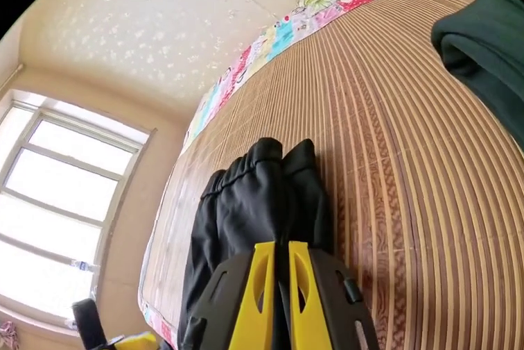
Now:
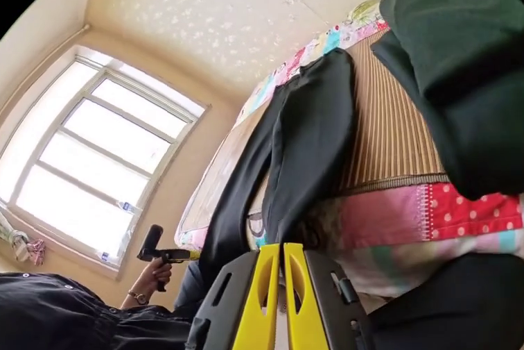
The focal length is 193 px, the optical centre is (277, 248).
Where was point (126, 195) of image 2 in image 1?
[81, 252]
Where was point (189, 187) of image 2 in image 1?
[146, 229]
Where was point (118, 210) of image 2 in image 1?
[77, 271]
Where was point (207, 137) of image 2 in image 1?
[156, 168]
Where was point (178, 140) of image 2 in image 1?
[125, 176]
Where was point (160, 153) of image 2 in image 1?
[108, 195]
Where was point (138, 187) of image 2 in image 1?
[92, 241]
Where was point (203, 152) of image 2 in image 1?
[154, 186]
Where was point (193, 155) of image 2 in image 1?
[144, 192]
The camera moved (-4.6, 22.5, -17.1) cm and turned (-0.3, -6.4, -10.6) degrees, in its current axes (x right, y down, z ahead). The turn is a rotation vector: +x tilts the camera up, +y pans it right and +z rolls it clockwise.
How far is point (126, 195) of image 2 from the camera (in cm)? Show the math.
Same point in image 1: (81, 252)
Lens distortion: too large to triangulate
Depth by eye ≈ 139.3 cm
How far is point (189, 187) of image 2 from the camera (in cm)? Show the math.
Same point in image 1: (146, 229)
Lens distortion: too large to triangulate
Depth by eye ≈ 161.6 cm
